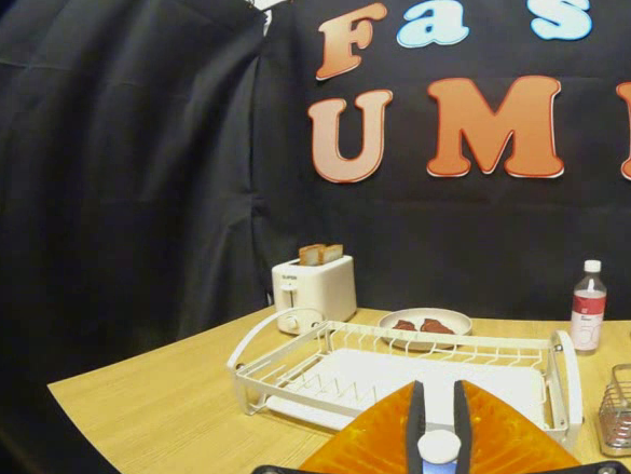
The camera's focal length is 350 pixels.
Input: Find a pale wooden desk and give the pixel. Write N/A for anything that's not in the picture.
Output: (167, 420)
